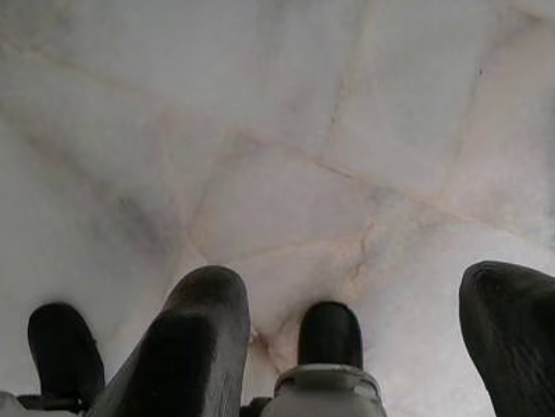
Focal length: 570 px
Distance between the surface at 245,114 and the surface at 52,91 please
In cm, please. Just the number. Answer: 24.1
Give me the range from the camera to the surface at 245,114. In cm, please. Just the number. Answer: 67.7
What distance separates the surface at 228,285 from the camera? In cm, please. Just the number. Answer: 9.5
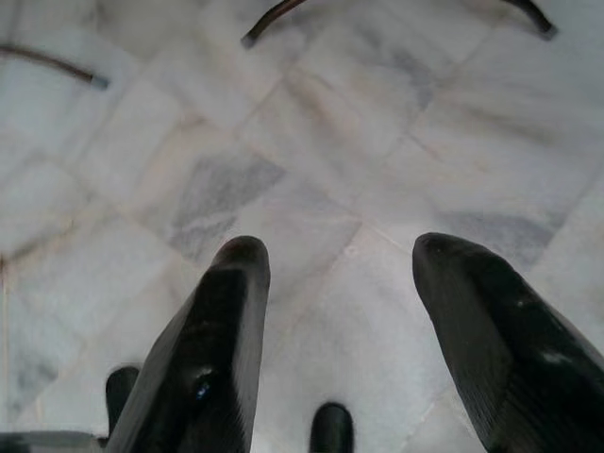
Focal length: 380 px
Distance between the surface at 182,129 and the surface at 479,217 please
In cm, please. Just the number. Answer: 62.8
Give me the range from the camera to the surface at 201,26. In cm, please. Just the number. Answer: 87.8
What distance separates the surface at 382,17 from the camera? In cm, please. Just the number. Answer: 85.9
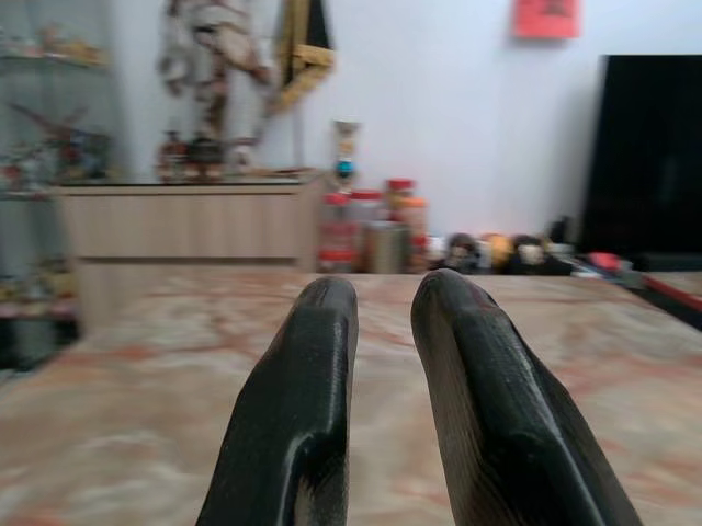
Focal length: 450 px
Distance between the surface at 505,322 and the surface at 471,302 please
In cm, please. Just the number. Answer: 0.8
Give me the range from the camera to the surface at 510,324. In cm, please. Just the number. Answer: 7.6
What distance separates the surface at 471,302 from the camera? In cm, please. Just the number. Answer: 8.0
